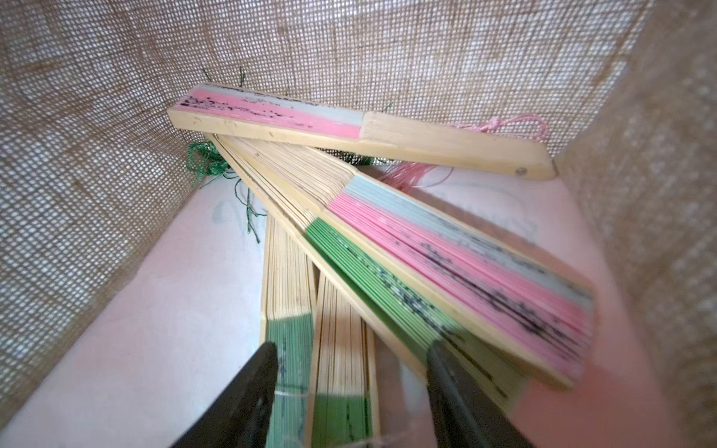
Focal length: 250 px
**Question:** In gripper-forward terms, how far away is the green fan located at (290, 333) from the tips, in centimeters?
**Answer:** 1.7 cm

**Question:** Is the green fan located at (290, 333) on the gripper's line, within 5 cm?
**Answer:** yes

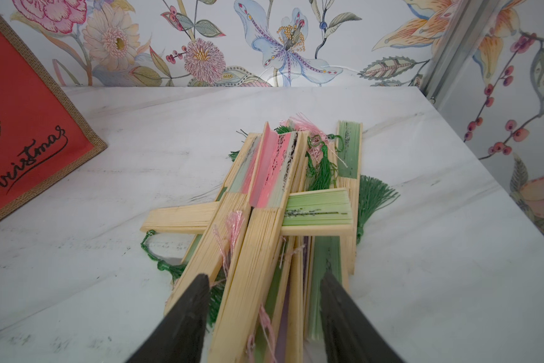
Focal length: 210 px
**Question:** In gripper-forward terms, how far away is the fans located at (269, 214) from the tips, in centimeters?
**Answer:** 7.9 cm

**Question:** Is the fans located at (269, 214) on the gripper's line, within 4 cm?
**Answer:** yes

